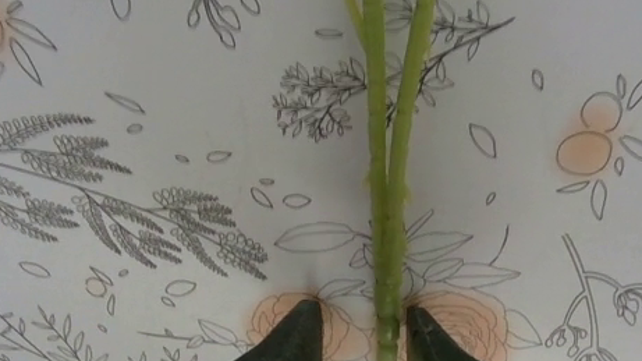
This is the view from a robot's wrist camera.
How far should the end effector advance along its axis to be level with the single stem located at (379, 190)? 0.6 inches.
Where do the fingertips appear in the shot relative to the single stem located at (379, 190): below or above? Below.
